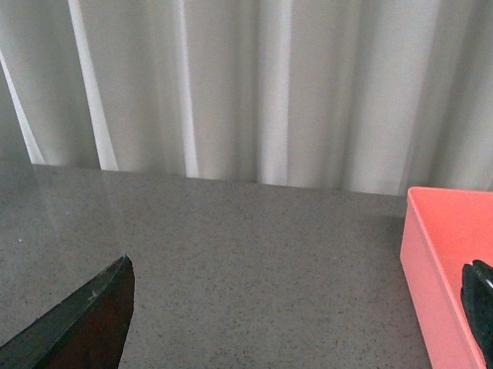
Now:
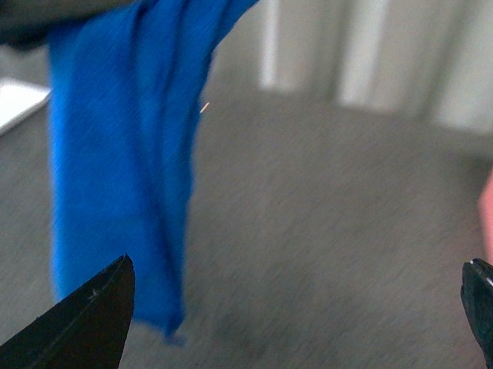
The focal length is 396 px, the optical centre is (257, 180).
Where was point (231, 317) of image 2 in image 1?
out of view
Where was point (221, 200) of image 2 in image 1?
hidden
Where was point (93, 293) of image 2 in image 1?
on the gripper
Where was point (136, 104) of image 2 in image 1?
moved
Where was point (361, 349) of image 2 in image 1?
out of view
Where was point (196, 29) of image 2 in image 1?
moved
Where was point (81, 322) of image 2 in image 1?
on the gripper
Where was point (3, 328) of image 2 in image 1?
out of view
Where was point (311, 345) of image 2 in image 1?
out of view
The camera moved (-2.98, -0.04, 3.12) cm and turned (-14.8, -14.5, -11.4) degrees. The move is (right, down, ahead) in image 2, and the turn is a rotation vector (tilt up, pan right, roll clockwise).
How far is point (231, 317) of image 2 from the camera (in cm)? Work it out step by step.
Match in image 1: out of view, so can't triangulate
Depth by eye ≈ 35.5 cm
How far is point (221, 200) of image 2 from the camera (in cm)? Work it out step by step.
Match in image 1: hidden, so can't triangulate
Depth by eye ≈ 45.5 cm
